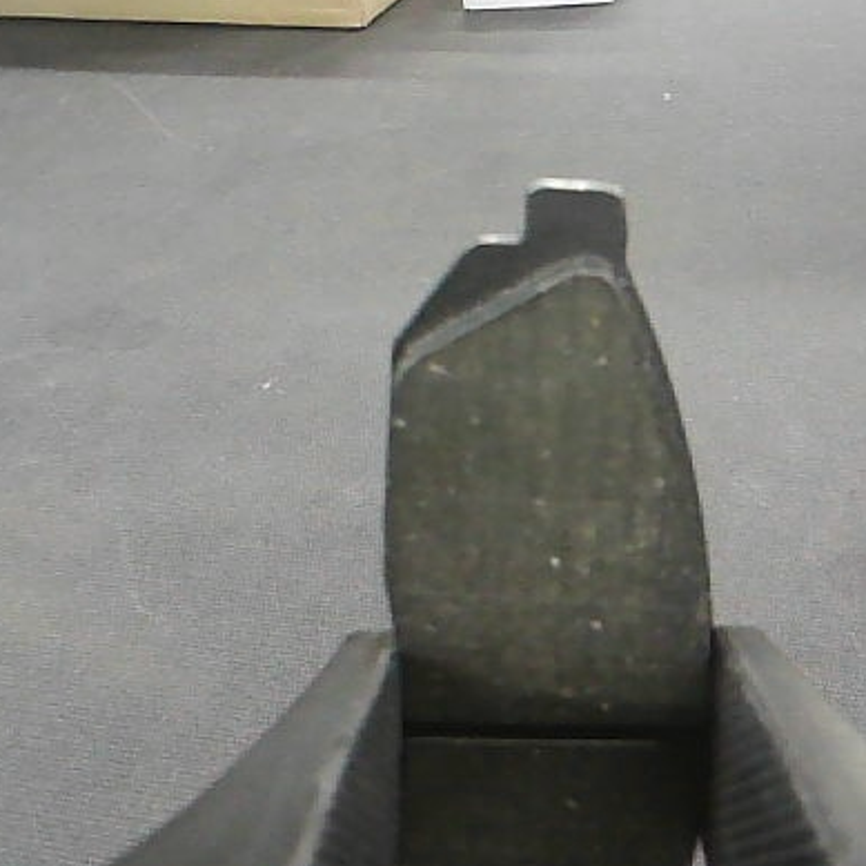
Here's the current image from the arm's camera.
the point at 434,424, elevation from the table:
25.6 centimeters
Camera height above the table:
32.7 centimeters
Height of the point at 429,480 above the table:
25.1 centimeters
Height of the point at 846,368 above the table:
0.0 centimeters
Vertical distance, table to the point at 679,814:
21.7 centimeters
